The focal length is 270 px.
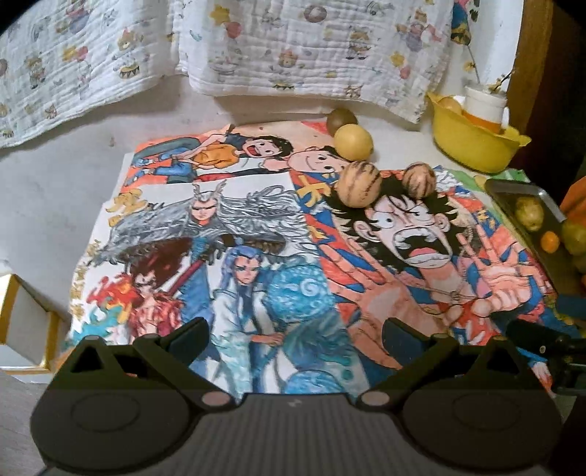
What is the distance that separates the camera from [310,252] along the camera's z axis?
0.257 meters

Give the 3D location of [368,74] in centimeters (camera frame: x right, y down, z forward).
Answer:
(12.5, -30.7, 37.5)

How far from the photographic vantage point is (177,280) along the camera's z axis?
0.729 ft

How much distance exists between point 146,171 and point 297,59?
284 millimetres

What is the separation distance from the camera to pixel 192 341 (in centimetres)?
11.6

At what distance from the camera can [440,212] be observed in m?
0.319

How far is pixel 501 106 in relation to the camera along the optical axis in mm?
314

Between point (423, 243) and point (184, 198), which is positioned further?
point (184, 198)

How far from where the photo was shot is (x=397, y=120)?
47.5 cm

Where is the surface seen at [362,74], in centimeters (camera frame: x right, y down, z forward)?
(11.4, -30.4, 37.6)

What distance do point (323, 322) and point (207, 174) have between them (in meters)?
0.253

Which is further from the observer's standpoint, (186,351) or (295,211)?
(295,211)

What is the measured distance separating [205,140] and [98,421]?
0.449 m

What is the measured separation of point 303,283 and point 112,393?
7.46 inches

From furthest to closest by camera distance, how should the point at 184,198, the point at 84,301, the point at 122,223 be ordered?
the point at 184,198, the point at 122,223, the point at 84,301

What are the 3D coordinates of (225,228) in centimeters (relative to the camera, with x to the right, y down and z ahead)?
(-7.3, -2.7, 27.4)

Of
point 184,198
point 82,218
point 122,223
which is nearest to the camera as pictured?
point 122,223

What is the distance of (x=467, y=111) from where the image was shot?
0.365 m

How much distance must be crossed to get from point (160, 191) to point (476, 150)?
0.494m

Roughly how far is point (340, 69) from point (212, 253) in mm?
360

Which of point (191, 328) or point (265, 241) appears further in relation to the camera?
point (265, 241)

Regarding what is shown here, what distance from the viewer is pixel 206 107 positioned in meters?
0.390

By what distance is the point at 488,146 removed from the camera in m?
0.342
